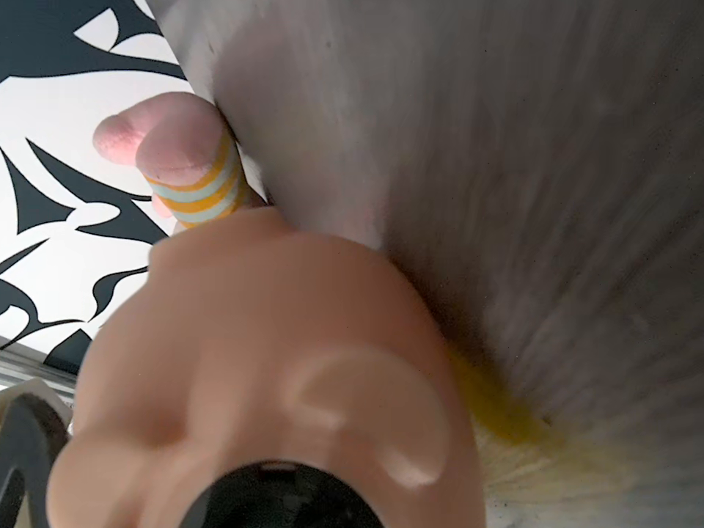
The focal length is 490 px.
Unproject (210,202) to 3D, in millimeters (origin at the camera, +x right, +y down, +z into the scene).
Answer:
(-95, -38, 317)

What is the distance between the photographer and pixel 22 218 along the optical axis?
46.1cm

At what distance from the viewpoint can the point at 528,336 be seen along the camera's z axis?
3.43 inches

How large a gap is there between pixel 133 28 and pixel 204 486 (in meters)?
0.43

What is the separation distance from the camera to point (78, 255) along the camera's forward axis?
1.775ft

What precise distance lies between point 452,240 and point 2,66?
16.75 inches

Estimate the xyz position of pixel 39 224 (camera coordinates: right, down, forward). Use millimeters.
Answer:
(-332, -39, 479)

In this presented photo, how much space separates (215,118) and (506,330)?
281mm

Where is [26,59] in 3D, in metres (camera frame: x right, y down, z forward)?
(-0.264, -0.155, 0.368)

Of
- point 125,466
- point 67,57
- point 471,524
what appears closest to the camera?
point 125,466

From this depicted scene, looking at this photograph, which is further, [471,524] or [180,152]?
[180,152]

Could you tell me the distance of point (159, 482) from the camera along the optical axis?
0.08m

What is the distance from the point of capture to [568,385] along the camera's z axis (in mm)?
84

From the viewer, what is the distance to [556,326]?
0.247 feet

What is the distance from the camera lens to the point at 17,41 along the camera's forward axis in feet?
1.17

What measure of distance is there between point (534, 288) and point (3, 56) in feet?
1.45

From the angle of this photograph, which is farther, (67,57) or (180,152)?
(67,57)

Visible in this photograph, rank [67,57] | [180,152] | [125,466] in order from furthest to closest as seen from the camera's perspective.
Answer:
[67,57] > [180,152] > [125,466]

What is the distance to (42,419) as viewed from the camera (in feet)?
0.34

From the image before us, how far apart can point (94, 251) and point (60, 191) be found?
0.328 ft

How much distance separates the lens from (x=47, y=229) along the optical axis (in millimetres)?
489

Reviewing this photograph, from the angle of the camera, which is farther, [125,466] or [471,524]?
[471,524]

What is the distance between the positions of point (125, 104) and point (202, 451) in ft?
1.47
